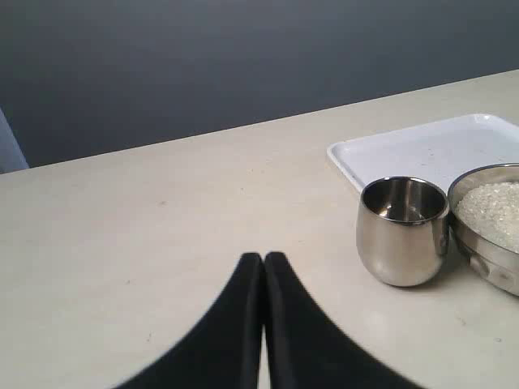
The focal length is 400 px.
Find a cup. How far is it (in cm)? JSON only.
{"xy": [403, 231], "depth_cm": 32.4}
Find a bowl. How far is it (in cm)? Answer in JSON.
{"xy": [487, 251], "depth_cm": 32.1}
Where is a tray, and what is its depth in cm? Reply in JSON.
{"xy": [422, 151], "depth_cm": 57.3}
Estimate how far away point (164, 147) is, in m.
0.688
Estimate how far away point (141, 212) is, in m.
0.522
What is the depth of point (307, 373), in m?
0.062
